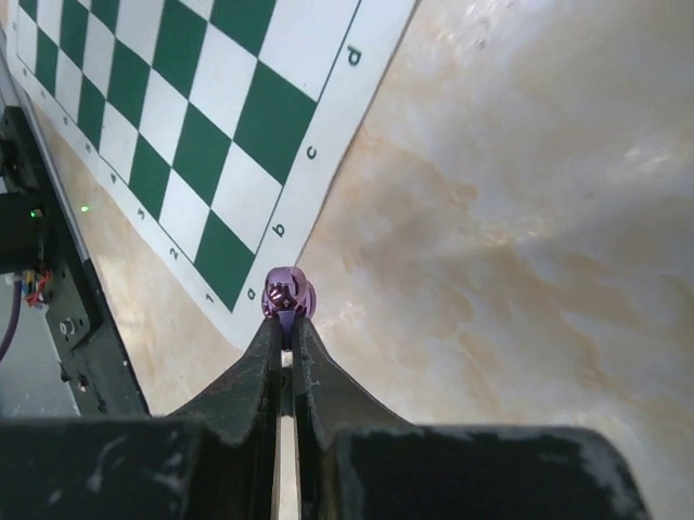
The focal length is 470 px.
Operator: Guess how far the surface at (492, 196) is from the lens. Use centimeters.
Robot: 14.3
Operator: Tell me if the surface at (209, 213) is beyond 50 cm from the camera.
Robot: No
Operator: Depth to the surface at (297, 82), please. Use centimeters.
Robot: 17.8
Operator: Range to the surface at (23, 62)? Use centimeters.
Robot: 33.6
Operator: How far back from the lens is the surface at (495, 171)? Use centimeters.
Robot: 14.1
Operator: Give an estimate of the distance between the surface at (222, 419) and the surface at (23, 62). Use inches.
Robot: 15.5
